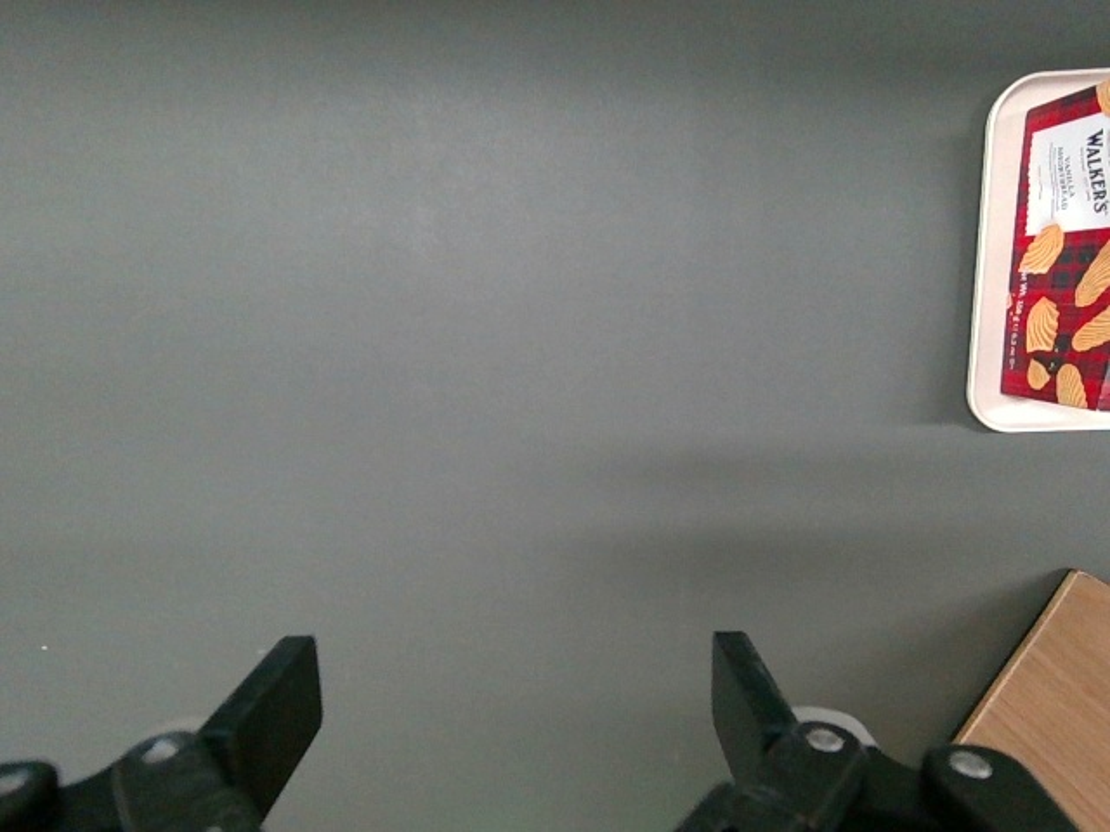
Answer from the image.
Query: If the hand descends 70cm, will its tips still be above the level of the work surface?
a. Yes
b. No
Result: b.
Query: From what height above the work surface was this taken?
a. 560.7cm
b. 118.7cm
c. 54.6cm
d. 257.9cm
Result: c.
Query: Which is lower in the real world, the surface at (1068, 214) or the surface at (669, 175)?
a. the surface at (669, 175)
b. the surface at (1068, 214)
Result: a.
